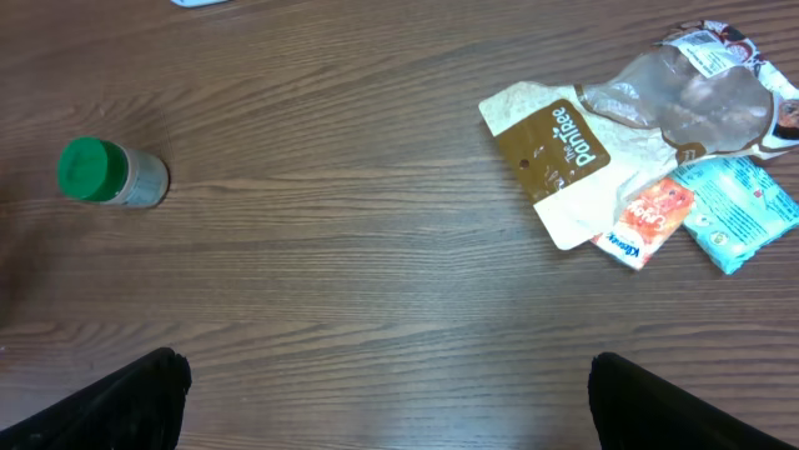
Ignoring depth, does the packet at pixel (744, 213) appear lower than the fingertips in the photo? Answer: Nope.
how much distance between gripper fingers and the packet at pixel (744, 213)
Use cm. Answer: About 35.9 centimetres straight-line.
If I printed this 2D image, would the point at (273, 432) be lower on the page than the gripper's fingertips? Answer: Yep.
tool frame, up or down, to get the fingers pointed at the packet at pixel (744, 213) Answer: It's down in the gripper's frame.
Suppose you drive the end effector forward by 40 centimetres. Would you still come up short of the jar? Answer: nope
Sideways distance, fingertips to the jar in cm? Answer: My estimate is 29.2 centimetres left.
